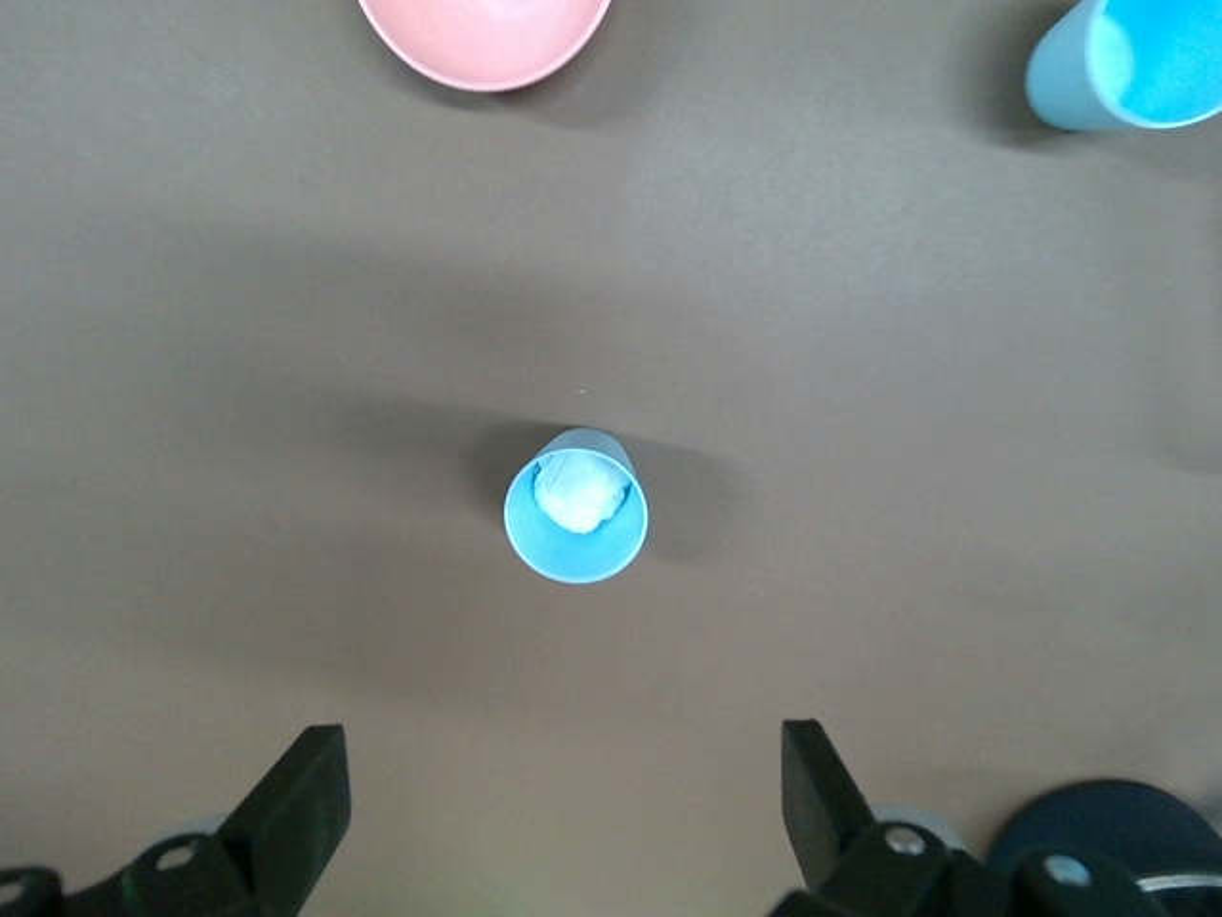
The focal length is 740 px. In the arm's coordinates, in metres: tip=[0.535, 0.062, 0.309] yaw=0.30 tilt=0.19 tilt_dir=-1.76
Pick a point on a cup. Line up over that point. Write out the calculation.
Cup: pixel (562, 554)
Where the gripper would land: (637, 419)
Error right in the image ≈ -0.042 m
Error up in the image ≈ -0.071 m
Image right, in the arm's axes = (cos(yaw), sin(yaw)) = (cos(0.30), sin(0.30)) = (0.955, 0.296)
Image up, in the arm's axes = (-sin(yaw), cos(yaw)) = (-0.296, 0.955)
Move = error right · image right + error up · image up = -0.042 · (0.955, 0.296) + (-0.071) · (-0.296, 0.955) = (-0.019, -0.080) m
Goal = tip + move = (0.535, 0.062) + (-0.019, -0.080) = (0.516, -0.018) m
Length of the move = √((-0.019)² + (-0.080)²) = 0.082 m
Lined up already (within 0.02 m)? 0.082 ≥ 0.02, so no
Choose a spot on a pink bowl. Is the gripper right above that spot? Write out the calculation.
Pink bowl: pixel (482, 46)
Where the gripper would land: (637, 419)
Error right in the image ≈ -0.081 m
Error up in the image ≈ 0.205 m
Image right, in the arm's axes = (cos(yaw), sin(yaw)) = (cos(0.30), sin(0.30)) = (0.955, 0.296)
Image up, in the arm's axes = (-sin(yaw), cos(yaw)) = (-0.296, 0.955)
Move = error right · image right + error up · image up = -0.081 · (0.955, 0.296) + 0.205 · (-0.296, 0.955) = (-0.138, 0.172) m
Goal = tip + move = (0.535, 0.062) + (-0.138, 0.172) = (0.397, 0.234) m
Length of the move = √((-0.138)² + 0.172²) = 0.221 m
Lined up (within 0.02 m)? 0.221 ≥ 0.02, so no
